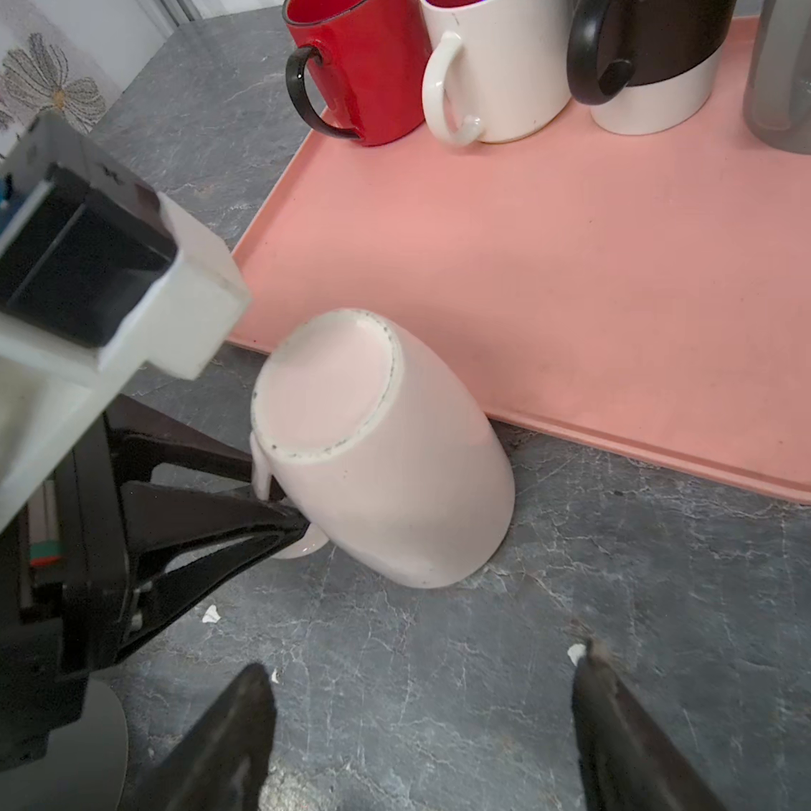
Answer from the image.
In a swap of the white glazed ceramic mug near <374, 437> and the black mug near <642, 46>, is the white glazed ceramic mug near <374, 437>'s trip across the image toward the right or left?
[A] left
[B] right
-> [B] right
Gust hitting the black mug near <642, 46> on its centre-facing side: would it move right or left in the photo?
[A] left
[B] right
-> [B] right
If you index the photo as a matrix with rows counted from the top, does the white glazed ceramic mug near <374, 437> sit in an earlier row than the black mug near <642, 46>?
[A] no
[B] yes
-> [A] no
